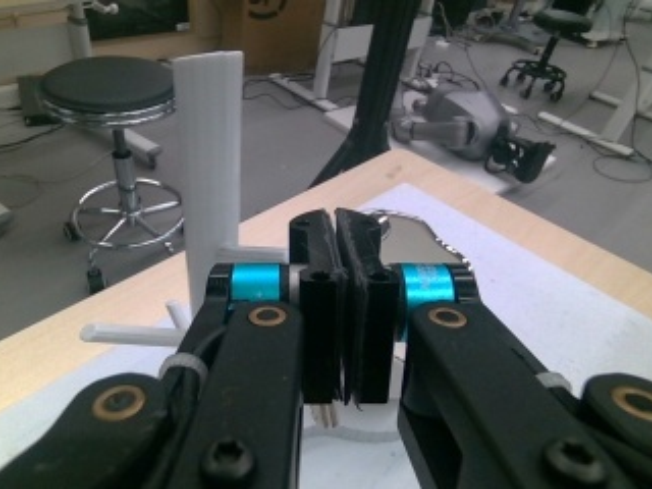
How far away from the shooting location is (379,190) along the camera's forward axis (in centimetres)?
59.1

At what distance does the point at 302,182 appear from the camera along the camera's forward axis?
174.9 centimetres

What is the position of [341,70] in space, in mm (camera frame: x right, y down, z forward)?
(88, -1061, 2704)

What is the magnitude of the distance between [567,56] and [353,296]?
169.00 inches

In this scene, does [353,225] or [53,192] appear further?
[53,192]

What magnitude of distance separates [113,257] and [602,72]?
368.7 cm

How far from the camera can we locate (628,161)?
2.332 m

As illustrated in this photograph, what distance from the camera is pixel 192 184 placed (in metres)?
0.138

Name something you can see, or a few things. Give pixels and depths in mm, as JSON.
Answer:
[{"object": "post", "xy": [208, 174], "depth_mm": 136}]

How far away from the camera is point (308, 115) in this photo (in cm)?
220.9

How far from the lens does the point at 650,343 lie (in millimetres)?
432

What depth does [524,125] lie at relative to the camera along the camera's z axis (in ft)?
8.161

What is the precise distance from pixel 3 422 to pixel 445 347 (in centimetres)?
32.7

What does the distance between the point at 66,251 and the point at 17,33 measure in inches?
29.90

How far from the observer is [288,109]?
2229 millimetres

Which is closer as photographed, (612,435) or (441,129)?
(612,435)

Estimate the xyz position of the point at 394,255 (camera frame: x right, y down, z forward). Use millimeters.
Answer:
(51, 9, 345)

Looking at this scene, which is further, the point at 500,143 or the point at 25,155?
the point at 500,143
